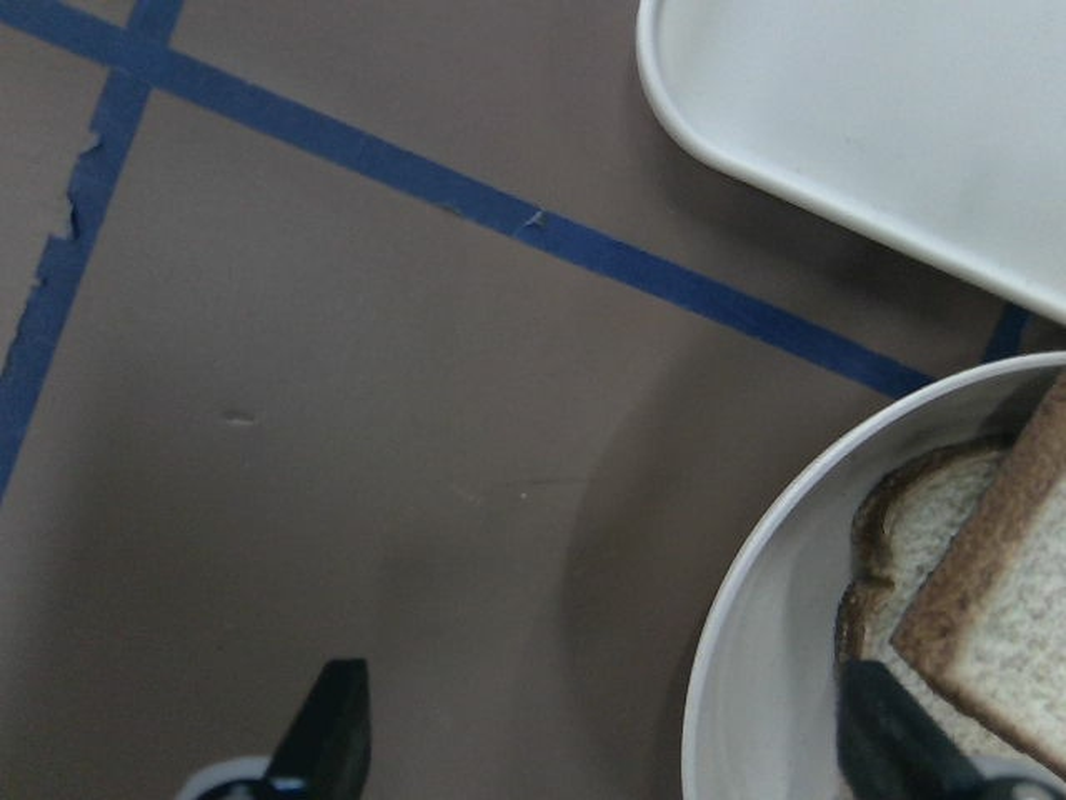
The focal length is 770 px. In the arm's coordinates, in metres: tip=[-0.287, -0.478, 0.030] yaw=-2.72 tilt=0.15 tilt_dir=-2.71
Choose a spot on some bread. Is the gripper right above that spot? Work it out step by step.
Bread: at (983, 629)
Where the gripper would land: (555, 590)
Error right in the image: about 0.093 m
Error up in the image: about 0.000 m
Image right, in the arm's axes = (cos(yaw), sin(yaw)) = (cos(-2.72), sin(-2.72)) = (-0.912, -0.409)
Image up, in the arm's axes = (-sin(yaw), cos(yaw)) = (0.409, -0.912)
Move = error right * image right + error up * image up = 0.093 * (-0.912, -0.409) + 0.000 * (0.409, -0.912) = (-0.085, -0.038) m
Goal = tip + move = (-0.287, -0.478) + (-0.085, -0.038) = (-0.372, -0.516) m
Distance to move = sqrt((-0.085)^2 + (-0.038)^2) = 0.093 m
Lined up (within 0.02 m)? 0.093 >= 0.02, so no
